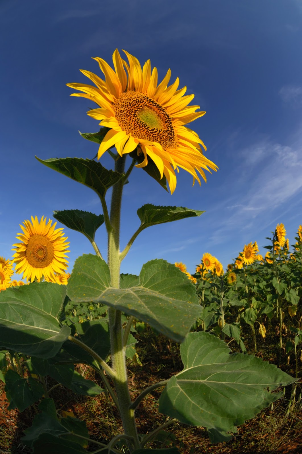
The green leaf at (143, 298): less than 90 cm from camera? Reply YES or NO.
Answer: YES
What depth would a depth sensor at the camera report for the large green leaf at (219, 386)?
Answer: about 75.5 cm
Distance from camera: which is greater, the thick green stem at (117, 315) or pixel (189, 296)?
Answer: the thick green stem at (117, 315)
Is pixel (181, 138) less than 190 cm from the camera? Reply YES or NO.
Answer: YES
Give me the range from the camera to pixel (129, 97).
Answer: about 93.5 cm
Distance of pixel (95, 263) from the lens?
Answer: about 71.8 cm
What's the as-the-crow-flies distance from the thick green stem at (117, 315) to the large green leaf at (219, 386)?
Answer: about 24.4 cm
